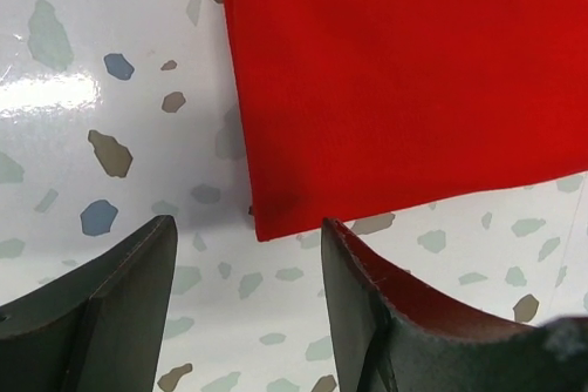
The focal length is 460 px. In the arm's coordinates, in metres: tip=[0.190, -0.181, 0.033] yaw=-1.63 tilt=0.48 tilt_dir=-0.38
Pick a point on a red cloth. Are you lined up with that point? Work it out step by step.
Red cloth: at (435, 19)
Going straight down, the gripper lands at: (238, 191)
Error right in the image ≈ 0.064 m
Error up in the image ≈ 0.063 m
Image right, in the arm's axes = (cos(yaw), sin(yaw)) = (cos(-1.63), sin(-1.63)) = (-0.059, -0.998)
Image up, in the arm's axes = (-sin(yaw), cos(yaw)) = (0.998, -0.059)
Move = error right * image right + error up * image up = 0.064 * (-0.059, -0.998) + 0.063 * (0.998, -0.059) = (0.059, -0.068) m
Goal = tip + move = (0.190, -0.181) + (0.059, -0.068) = (0.249, -0.249) m
Length of the move = sqrt(0.059^2 + (-0.068)^2) = 0.090 m
Lined up (within 0.02 m)? 0.090 >= 0.02, so no
